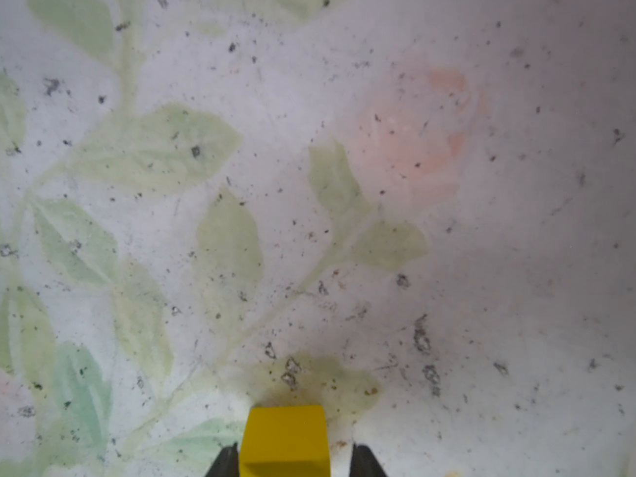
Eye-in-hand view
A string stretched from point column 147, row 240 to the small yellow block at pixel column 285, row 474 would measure 8.9 cm.
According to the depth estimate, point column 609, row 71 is 12.3 cm from the camera.
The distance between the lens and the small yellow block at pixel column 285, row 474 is 9.5 cm.
